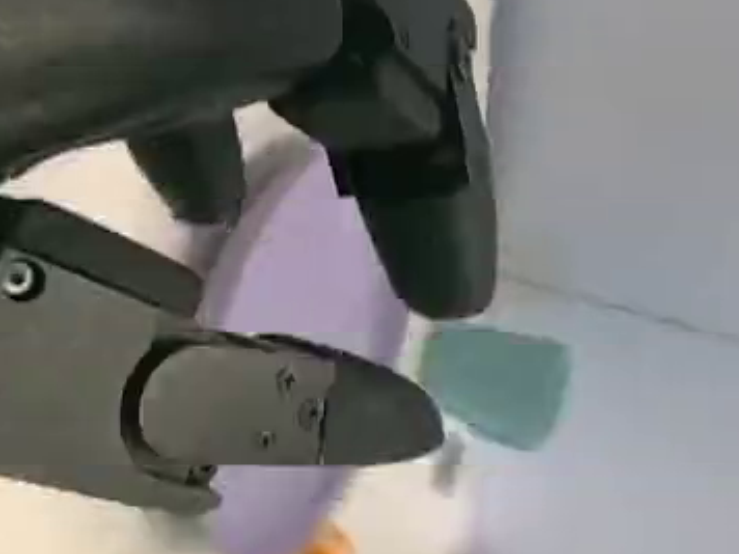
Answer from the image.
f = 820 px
Relative to the camera, is the plate seen at (302, 308) nearer than the spot at pixel (702, 75)? yep
which is deeper the spot at pixel (580, 409) or the spot at pixel (214, 546) the spot at pixel (580, 409)
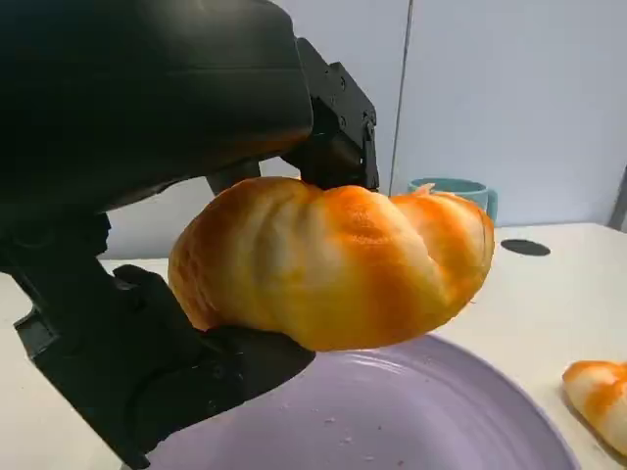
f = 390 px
Relative to the camera, is the spot at pixel (327, 21) nearer than the plate seen at (392, 416)? nope
which is deeper the spot at pixel (440, 360) or the spot at pixel (526, 190) the spot at pixel (526, 190)
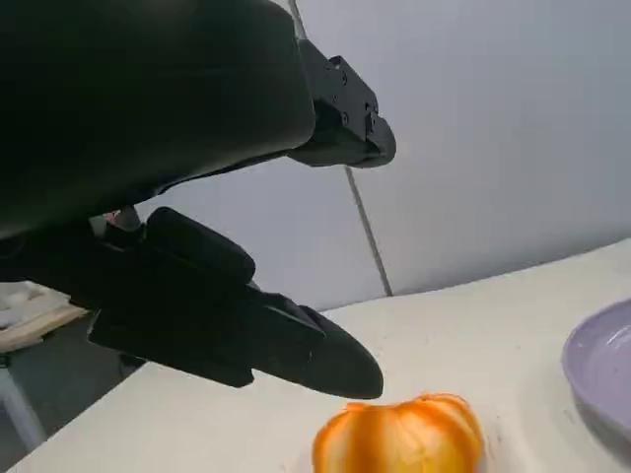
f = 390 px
Relative to the camera, is the bread seen at (399, 438) nearer than the spot at pixel (531, 145)? yep
which is deeper the spot at pixel (565, 279) or the spot at pixel (379, 416) the spot at pixel (565, 279)
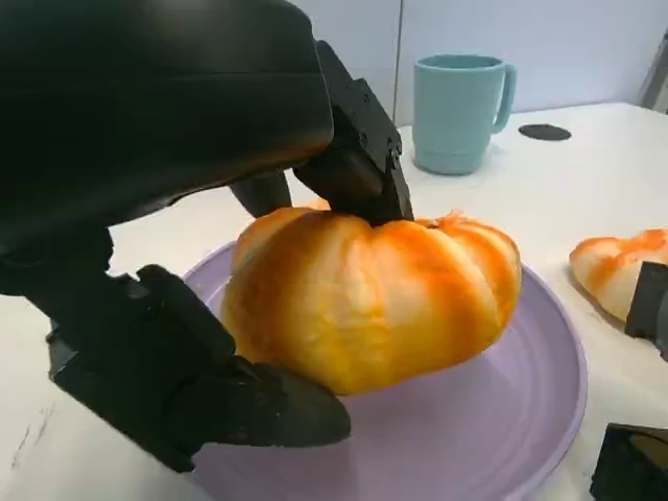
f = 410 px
Relative to the camera, is the spot at pixel (618, 230) nearer than the lilac plate seen at (522, 419)? nope
which is deeper the spot at pixel (23, 365) or the spot at pixel (294, 475) the spot at pixel (23, 365)
